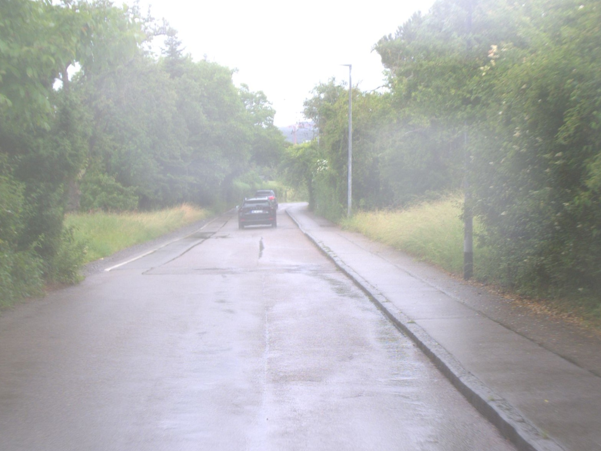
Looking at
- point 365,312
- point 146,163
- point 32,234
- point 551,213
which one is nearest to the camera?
point 551,213

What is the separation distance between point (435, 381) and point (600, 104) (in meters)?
3.78

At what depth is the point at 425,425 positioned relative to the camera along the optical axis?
9139 mm

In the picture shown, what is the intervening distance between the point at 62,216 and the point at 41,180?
0.64m

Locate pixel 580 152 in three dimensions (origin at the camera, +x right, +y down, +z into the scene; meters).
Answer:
(2.99, -0.77, 14.22)

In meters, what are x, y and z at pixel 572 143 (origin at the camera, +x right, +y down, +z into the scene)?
(2.92, -0.87, 14.23)

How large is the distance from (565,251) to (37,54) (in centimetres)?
650

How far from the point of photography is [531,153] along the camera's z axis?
1490 cm

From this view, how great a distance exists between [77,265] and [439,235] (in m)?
7.82

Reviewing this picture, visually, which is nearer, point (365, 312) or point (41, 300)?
point (365, 312)

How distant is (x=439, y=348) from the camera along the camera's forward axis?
12.5m

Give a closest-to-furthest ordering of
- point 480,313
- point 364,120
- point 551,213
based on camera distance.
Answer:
point 551,213 → point 480,313 → point 364,120

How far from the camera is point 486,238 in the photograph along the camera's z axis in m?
19.5

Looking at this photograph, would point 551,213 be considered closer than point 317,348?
No

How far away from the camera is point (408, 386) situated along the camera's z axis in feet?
35.4

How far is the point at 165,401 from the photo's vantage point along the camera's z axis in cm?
995

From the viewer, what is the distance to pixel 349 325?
15554mm

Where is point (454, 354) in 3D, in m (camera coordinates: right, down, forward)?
(1.41, 1.16, 12.09)

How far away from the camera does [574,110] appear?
1352 cm

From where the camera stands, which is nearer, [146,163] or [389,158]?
[389,158]

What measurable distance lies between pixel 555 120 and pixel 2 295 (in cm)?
681

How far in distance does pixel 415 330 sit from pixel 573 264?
1.94 m

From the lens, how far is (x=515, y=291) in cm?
1821
